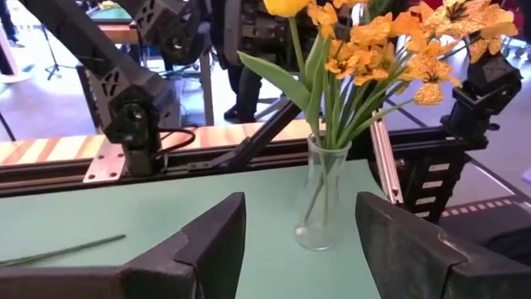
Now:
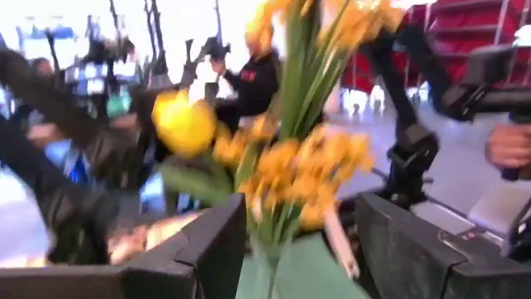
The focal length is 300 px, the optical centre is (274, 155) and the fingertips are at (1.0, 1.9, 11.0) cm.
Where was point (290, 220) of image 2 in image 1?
[358, 124]
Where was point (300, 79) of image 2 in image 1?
out of view
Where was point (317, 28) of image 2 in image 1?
out of view
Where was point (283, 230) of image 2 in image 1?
[349, 132]
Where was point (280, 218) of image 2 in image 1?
[347, 121]
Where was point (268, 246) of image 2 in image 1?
[329, 147]
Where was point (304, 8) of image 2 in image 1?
out of view
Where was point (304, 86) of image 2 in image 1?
out of view
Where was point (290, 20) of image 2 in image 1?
out of view
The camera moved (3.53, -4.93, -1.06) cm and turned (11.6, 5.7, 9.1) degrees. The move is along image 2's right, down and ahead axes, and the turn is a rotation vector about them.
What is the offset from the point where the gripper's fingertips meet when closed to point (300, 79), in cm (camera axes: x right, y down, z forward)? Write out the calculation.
In image 1: out of view, so can't triangulate
Estimated depth ≈ 22.8 cm
Right of the camera = (x − centre x) × depth ÷ focal length = (300 − 274) × 22.8 ÷ 300 = 2.0 cm
Down from the camera = (y − centre y) × depth ÷ focal length = (79 − 155) × 22.8 ÷ 300 = -5.8 cm
Offset = (right, down, depth) − fingertips = (2.0, -5.8, 22.8) − (1.0, 1.9, 11.0) = (1.0, -7.7, 11.8) cm
Would the fingertips close on that exact spot? no
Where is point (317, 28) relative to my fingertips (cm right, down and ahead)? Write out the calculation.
In image 1: out of view, so can't triangulate
Estimated depth ≈ 21.5 cm
Right of the camera = (x − centre x) × depth ÷ focal length = (317 − 274) × 21.5 ÷ 300 = 3.1 cm
Down from the camera = (y − centre y) × depth ÷ focal length = (28 − 155) × 21.5 ÷ 300 = -9.1 cm
Offset = (right, down, depth) − fingertips = (3.1, -9.1, 21.5) − (1.0, 1.9, 11.0) = (2.1, -11.0, 10.5) cm
Would the fingertips close on that exact spot? no
